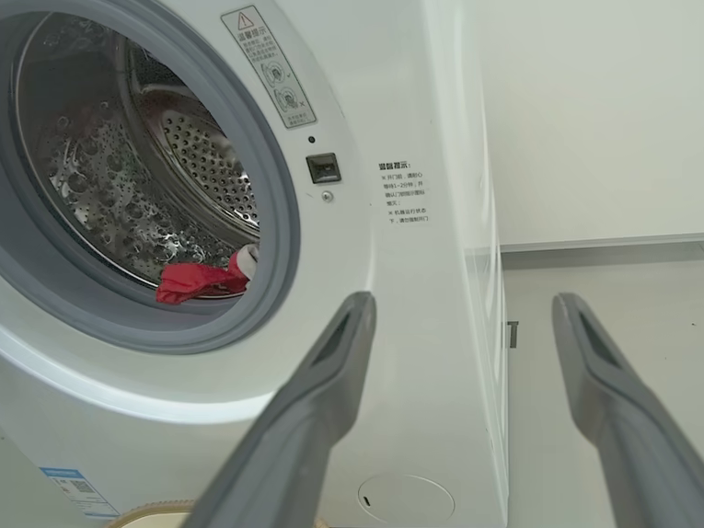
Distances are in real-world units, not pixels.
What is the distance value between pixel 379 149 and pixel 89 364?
1.231ft

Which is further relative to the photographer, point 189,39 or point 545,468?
point 545,468

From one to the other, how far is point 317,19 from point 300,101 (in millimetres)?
53

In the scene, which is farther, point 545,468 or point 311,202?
point 545,468

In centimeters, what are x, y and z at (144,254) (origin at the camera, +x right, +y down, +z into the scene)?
(-26.2, -1.0, 65.0)

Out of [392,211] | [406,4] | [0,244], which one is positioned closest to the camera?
[406,4]

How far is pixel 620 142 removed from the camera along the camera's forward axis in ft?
2.511

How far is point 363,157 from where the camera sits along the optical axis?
0.952ft

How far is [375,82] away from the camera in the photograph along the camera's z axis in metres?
0.268

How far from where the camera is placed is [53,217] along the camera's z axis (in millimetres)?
499

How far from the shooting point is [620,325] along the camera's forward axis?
0.712 metres

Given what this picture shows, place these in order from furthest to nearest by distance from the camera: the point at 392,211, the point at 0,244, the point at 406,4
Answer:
the point at 0,244 → the point at 392,211 → the point at 406,4

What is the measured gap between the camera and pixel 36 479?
2.572ft

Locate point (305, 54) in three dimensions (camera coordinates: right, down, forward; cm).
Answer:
(-2.5, -12.1, 28.2)

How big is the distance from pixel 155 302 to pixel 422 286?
295mm

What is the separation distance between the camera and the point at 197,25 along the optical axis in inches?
11.95

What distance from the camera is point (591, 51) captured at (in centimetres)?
72.4

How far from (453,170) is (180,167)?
553mm

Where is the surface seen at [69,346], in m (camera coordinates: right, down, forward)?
(-0.265, 0.080, 0.482)

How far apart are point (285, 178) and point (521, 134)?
629 mm

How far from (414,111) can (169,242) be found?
0.503 metres

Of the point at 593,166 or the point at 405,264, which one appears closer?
the point at 405,264

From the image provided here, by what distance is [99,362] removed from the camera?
48.1 cm
